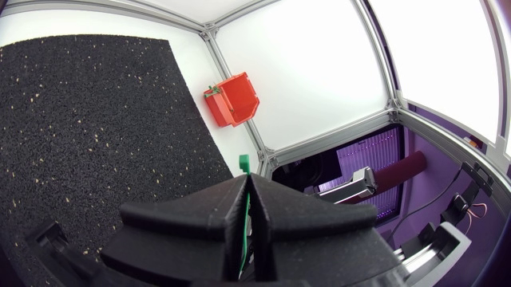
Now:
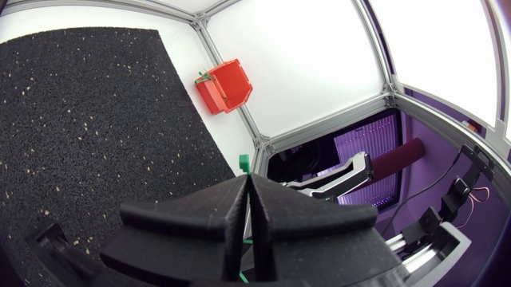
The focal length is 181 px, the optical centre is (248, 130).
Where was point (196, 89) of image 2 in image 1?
[204, 102]
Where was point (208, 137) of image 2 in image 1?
[215, 150]
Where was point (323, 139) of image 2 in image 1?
[326, 152]
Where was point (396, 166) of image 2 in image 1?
[397, 178]
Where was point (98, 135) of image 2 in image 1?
[109, 147]
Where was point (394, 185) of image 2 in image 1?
[395, 198]
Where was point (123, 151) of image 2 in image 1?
[133, 164]
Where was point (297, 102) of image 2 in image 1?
[302, 116]
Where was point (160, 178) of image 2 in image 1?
[168, 191]
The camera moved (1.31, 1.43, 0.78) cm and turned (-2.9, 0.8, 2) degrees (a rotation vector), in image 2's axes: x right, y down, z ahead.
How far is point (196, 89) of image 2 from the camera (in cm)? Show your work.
In image 1: (204, 102)
Lens distortion: small
Without the rotation = (204, 102) rotated by (2.9, -0.8, -2) degrees = (200, 94)
Disparity in y = 94 - 89 = 5 px, too small to triangulate
Depth ≈ 55.9 cm
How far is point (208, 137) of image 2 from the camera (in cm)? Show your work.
In image 1: (215, 150)
Lens distortion: small
Without the rotation = (215, 150) rotated by (2.9, -0.8, -2) degrees = (213, 142)
Disparity in x = 213 - 208 = 5 px, too small to triangulate
Depth ≈ 50.6 cm
